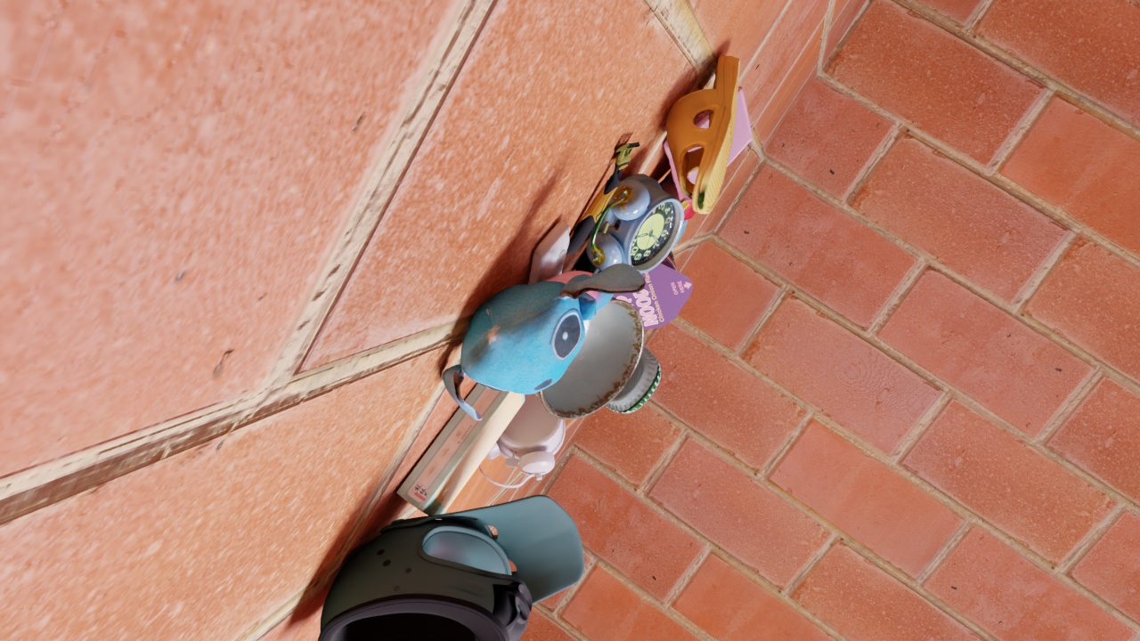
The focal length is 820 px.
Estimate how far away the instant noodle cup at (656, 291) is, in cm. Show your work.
Opposite edges: (640, 319), (690, 280)
Physical size ≈ 10.0 cm
Size in pixels = √((690 - 640)² + (319 - 280)²) = 63 px
Distance = focal length · physical size / size in pixels = 820 · 10.0 / 63 = 130.2 cm
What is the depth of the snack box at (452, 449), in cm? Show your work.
Opposite edges: (506, 391), (418, 511)
Physical size ≈ 18.0 cm
Size in pixels = √((506 - 418)² + (511 - 391)²) = 149 px
Distance = focal length · physical size / size in pixels = 820 · 18.0 / 149 = 99.1 cm
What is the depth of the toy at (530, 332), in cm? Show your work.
Opposite edges: (616, 263), (477, 420)
Physical size ≈ 20.1 cm
Size in pixels = √((616 - 477)² + (420 - 263)²) = 210 px
Distance = focal length · physical size / size in pixels = 820 · 20.1 / 210 = 78.5 cm
